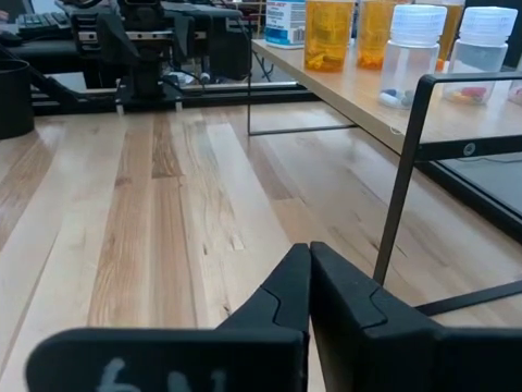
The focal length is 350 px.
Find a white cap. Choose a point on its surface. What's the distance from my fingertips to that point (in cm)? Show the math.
Where the fingertips would meet: at (308, 258), depth ≈ 10.9 cm
White cap: at (417, 20), depth ≈ 21.9 cm
Forward = object depth - fingertip depth = 21.9 - 10.9 = 11.0 cm
Right of the fingertips ≈ 7.9 cm
Down from the fingertips ≈ -13.0 cm
Straight-line distance = √(forward² + right² + down²) = √(11.0² + 7.9² + (-13.0)²) = 18.8 cm
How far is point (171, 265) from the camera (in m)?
0.31
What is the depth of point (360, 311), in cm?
6.4
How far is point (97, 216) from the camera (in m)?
0.38
